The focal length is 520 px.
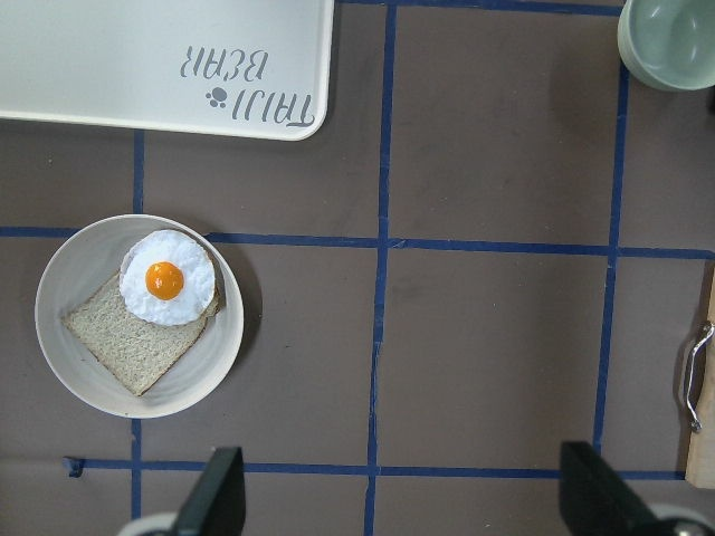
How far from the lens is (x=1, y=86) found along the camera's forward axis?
503 millimetres

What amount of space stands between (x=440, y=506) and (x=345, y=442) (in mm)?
123

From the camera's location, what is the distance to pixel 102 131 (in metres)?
0.511

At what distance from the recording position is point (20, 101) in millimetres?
505

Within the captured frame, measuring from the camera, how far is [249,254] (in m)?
0.525

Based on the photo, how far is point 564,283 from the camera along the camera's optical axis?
53.4 cm

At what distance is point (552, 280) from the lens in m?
0.534

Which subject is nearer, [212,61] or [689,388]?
[212,61]

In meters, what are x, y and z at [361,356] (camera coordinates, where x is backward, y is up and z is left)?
(-0.535, -0.092, -0.002)

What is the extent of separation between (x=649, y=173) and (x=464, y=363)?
27.0 centimetres

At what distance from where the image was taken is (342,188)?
0.521 m

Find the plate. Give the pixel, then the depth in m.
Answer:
(66, 300), 0.511 m

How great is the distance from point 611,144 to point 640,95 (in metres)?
0.056

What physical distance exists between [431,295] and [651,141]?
272 millimetres

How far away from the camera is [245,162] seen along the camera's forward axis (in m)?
0.517

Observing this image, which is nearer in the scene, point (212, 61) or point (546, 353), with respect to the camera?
point (212, 61)

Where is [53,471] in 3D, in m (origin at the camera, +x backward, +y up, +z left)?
(-0.537, -0.212, 0.319)
